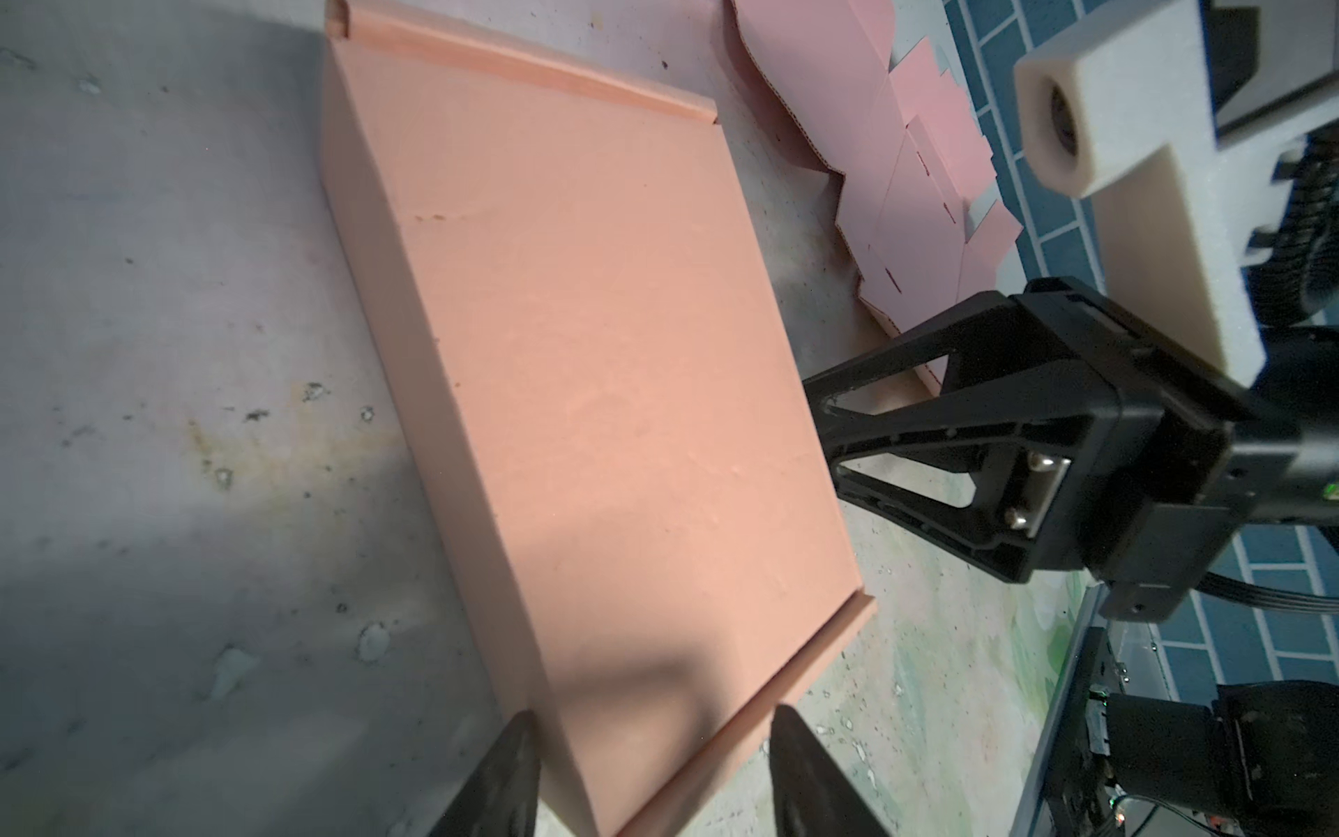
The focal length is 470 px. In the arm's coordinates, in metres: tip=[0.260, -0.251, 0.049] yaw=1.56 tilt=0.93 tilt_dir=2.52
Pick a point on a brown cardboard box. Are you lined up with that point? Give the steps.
Brown cardboard box: pixel (537, 201)
Spot straight below the gripper: (647, 730)
Gap right in the picture ≈ -0.030 m
Gap up in the picture ≈ 0.101 m
Picture right, in the arm's axes = (cos(yaw), sin(yaw)) = (cos(1.56), sin(1.56)) = (0.011, 1.000)
Picture up, in the arm's axes = (-sin(yaw), cos(yaw)) = (-1.000, 0.011)
Move = gap right × picture right + gap up × picture up = -0.030 × (0.011, 1.000) + 0.101 × (-1.000, 0.011) = (-0.101, -0.029) m
New position = tip + move = (0.260, -0.251) + (-0.101, -0.029) = (0.159, -0.280) m
Length of the move = √((-0.101)² + (-0.029)²) = 0.105 m
Lined up (within 0.02 m)? 0.105 ≥ 0.02, so no
